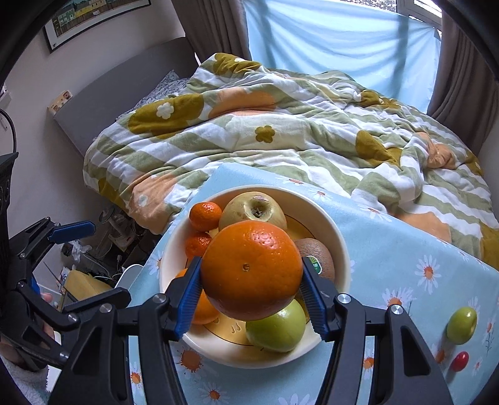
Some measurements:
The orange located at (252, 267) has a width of five centimetres.
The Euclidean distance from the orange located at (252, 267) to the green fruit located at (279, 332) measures eight centimetres.
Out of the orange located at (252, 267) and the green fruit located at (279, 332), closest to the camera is the orange.
